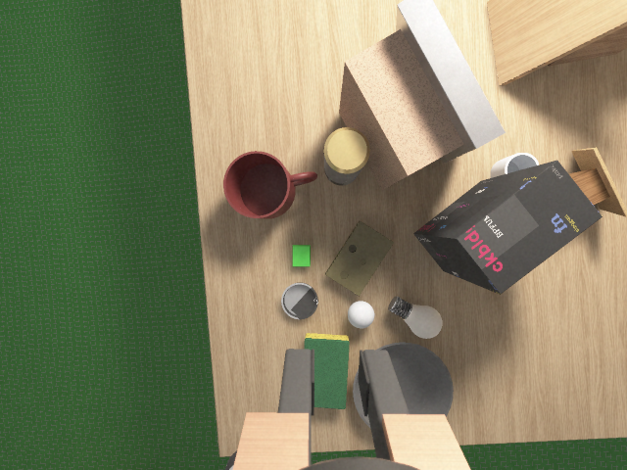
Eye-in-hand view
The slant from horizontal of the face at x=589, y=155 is 69°.
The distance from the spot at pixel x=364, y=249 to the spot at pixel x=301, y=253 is 9.5 cm.
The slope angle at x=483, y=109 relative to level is 11°.
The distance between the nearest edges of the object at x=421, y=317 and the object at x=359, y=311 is 2.1 cm.
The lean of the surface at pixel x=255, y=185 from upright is 90°.
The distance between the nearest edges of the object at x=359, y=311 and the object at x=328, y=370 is 2.3 cm.
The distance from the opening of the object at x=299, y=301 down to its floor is 0.8 cm.
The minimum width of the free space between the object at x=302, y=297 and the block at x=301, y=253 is 2.4 cm.
